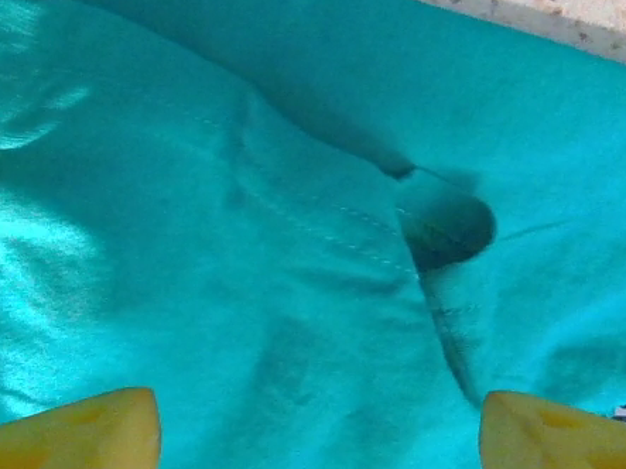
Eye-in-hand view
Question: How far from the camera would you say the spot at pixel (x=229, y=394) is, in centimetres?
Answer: approx. 15.2 centimetres

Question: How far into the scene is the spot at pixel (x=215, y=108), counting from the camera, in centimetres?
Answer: approx. 11.9 centimetres

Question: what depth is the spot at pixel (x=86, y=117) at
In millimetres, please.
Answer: approx. 117 millimetres

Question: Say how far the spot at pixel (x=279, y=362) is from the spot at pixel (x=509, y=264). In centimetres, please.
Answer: approx. 6.9 centimetres

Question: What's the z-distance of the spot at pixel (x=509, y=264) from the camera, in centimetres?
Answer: approx. 15.4 centimetres

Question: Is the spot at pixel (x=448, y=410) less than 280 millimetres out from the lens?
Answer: yes

